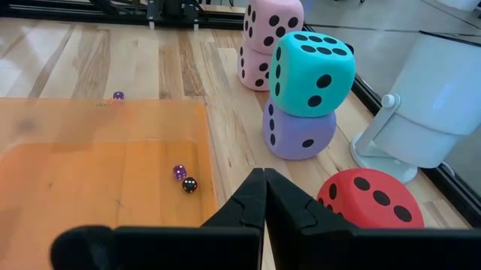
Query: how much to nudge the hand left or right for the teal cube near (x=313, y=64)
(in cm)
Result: Right by 6.5 cm
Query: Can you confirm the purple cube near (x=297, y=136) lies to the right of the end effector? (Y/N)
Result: Y
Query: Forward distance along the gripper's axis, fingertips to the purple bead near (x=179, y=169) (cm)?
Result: 18.1 cm
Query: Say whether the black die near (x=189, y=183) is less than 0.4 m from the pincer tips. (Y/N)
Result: Y
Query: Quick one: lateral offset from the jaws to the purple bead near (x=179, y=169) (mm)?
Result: Left by 90 mm
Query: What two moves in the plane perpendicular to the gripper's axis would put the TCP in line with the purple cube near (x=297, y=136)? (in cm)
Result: Right by 6.5 cm; down by 5.8 cm
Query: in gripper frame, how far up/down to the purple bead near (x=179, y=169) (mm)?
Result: Down by 92 mm
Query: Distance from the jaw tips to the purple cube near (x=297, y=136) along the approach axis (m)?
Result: 0.209 m
